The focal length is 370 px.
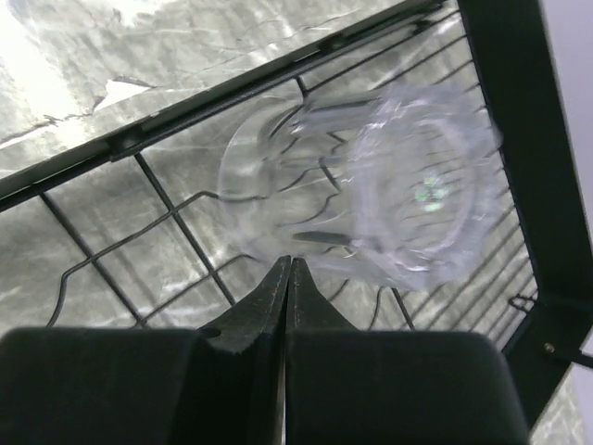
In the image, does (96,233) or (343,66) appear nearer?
(96,233)

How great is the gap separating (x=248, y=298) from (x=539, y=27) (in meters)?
0.248

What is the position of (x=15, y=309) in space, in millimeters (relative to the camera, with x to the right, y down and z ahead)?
(-122, 37, 152)

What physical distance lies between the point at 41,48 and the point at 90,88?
22 mm

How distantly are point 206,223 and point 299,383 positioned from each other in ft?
0.557

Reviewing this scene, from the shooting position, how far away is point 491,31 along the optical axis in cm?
24.3

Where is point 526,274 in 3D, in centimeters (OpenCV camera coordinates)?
(20.5, 5.0, 33.2)

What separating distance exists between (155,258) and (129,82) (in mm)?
84

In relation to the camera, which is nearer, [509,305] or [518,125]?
[518,125]

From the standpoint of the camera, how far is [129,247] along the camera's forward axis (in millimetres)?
173

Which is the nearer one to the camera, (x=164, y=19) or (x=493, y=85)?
(x=164, y=19)

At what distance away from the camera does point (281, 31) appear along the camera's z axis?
0.208 meters

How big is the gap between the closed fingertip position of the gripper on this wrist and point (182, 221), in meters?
0.070

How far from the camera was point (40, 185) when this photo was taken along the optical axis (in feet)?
0.429

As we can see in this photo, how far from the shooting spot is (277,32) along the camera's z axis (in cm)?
20.7

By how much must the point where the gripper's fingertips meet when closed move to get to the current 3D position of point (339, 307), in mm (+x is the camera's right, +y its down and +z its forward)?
(29, 39, 92)

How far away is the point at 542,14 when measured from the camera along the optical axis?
0.719 feet

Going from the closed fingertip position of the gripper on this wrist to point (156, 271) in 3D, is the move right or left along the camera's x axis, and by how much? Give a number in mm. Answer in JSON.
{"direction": "left", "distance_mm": 68}

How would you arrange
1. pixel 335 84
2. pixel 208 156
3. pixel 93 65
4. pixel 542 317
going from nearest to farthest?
pixel 93 65 < pixel 208 156 < pixel 335 84 < pixel 542 317

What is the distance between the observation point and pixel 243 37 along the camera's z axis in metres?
0.197

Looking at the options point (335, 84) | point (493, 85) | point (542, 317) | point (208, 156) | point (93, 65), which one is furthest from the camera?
point (542, 317)

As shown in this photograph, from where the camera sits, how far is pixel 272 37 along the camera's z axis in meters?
0.206

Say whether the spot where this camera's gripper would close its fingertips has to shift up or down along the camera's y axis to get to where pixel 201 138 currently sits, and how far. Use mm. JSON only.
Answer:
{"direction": "up", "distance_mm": 61}

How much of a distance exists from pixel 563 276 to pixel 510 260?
1.68 inches

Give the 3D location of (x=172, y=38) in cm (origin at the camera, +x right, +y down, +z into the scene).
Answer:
(-6.5, -9.0, 17.8)

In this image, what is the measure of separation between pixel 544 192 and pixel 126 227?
293 mm

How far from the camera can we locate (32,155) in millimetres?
152
